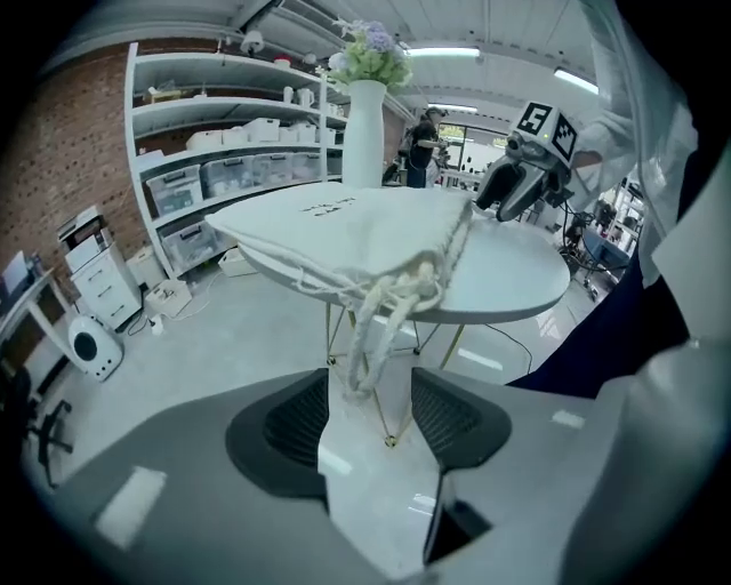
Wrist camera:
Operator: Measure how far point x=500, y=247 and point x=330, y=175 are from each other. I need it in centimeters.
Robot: 256.0 cm.
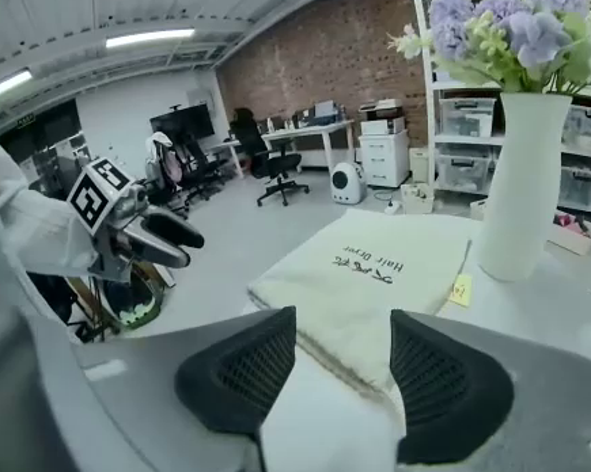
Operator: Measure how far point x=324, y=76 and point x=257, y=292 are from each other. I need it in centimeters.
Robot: 290.4 cm.
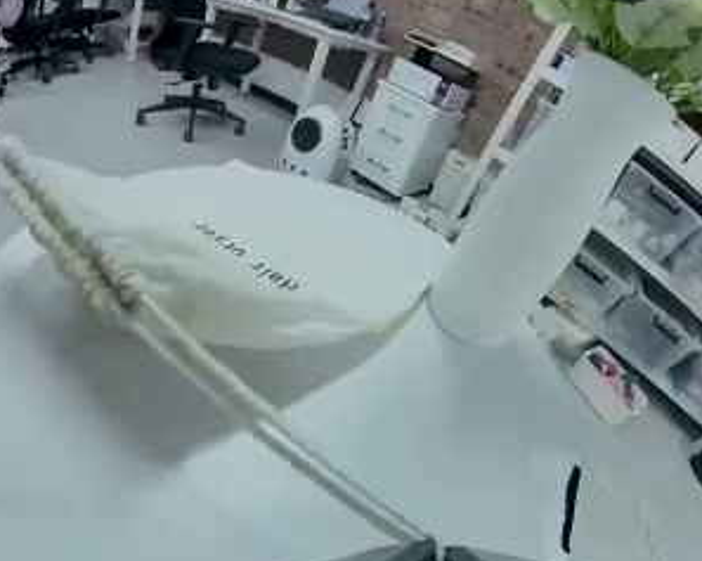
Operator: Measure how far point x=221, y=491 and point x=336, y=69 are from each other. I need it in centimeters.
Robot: 293.5 cm.
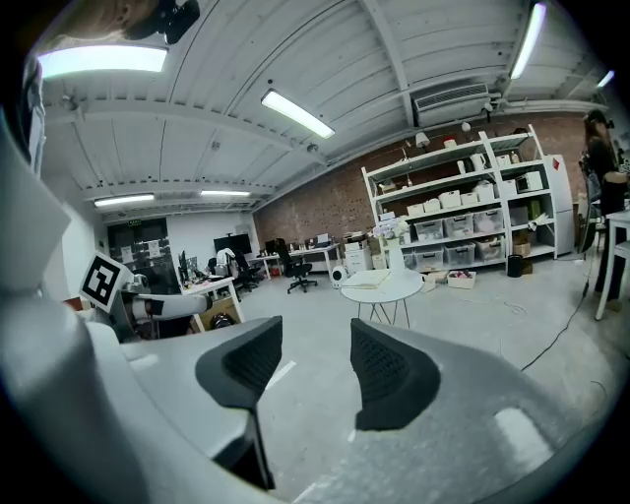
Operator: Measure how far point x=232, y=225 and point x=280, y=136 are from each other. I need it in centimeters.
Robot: 379.1 cm.
